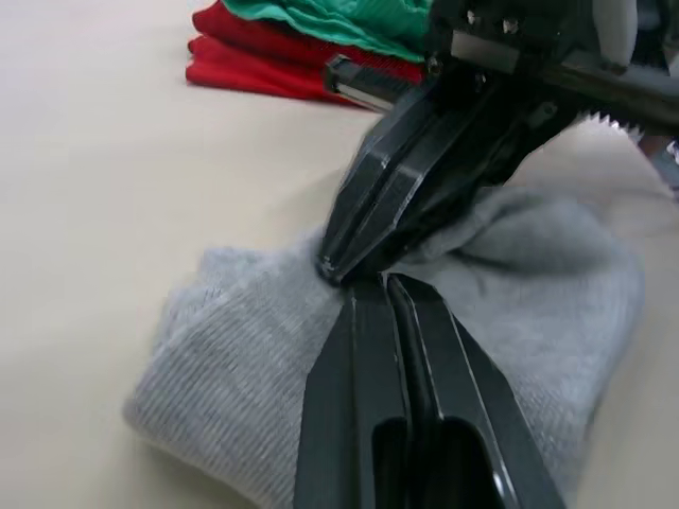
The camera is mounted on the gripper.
(1) What distance separates the grey cloth at pixel (212, 361) from pixel (415, 495)?
Solution: approximately 3.9cm
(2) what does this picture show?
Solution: black gripper fingers are over a piece of ribbed grey fabric on a pale surface, with some red and green fabric behind it.
(3) Pixel (451, 221) nearer to the lens than the grey cloth at pixel (212, 361)? (Y/N)
Solution: N
(4) Estimate how far from the lens pixel (415, 495) is.
Solution: approximately 6.0cm
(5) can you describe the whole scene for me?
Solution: a bunched or folded grey ribbed cloth lies on a pale, plain surface, with black gripper fingers right over it. behind it, near the top edge, there's some red fabric with green fabric on top. the picture is a bit blurry.
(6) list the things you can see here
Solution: a grey ribbed cloth, red and green fabric, black gripper parts and a pale tabletop.
(7) Has pixel (534, 116) got more than 20cm of space between it and the camera? (Y/N)
Solution: N
